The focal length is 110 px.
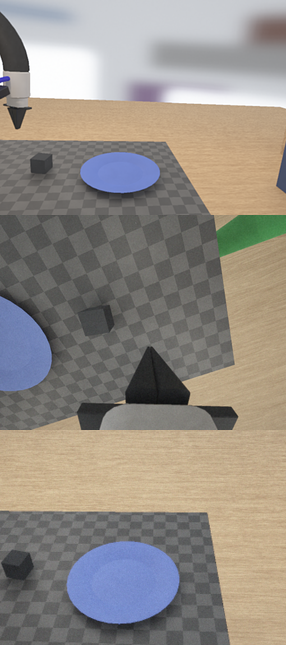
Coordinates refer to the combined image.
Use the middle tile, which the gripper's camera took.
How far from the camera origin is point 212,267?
0.697ft

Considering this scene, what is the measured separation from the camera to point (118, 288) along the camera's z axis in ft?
0.717

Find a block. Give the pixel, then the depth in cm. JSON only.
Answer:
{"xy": [96, 320], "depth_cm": 19.1}

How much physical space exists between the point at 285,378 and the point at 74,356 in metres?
1.968

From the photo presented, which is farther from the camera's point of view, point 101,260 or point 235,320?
point 235,320

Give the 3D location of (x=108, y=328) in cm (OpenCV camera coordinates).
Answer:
(-6.2, 1.1, 19.7)

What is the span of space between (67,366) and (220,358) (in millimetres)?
383

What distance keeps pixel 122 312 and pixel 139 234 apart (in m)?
0.143

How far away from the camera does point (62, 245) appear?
19.4 centimetres

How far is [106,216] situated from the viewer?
183mm

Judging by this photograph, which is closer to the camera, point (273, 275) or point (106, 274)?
point (106, 274)

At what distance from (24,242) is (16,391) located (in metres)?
0.359

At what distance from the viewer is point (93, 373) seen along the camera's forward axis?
0.280m

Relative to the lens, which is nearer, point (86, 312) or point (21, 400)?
point (86, 312)

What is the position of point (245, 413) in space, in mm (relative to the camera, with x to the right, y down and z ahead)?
(1225, 1086, 1308)

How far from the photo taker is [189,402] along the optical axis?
122.1 cm

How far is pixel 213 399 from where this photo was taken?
1.217 m

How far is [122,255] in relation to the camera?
20.1cm
